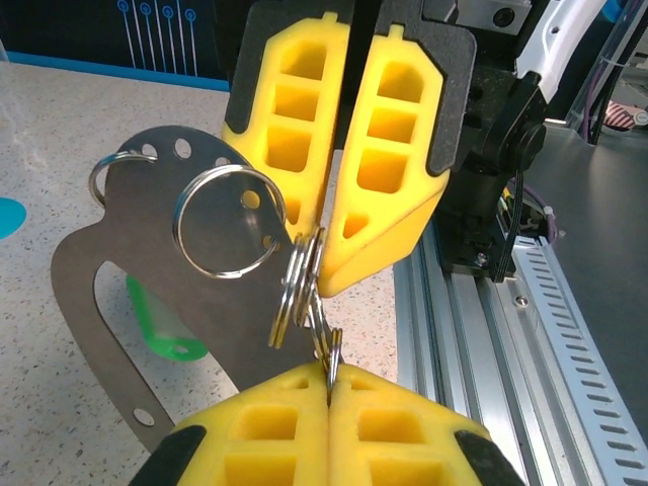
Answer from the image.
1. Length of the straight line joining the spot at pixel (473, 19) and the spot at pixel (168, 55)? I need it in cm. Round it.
68 cm
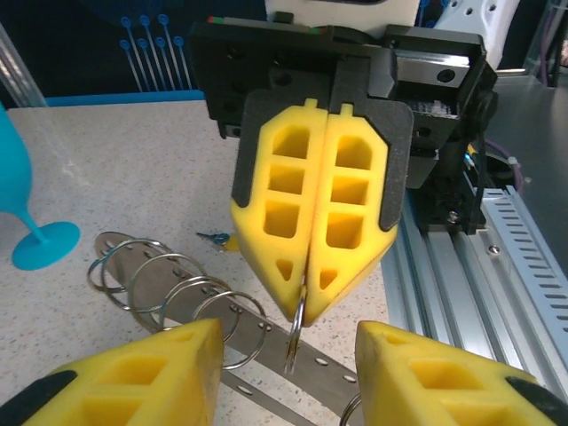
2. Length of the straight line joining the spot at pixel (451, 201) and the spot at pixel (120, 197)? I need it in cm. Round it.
41 cm
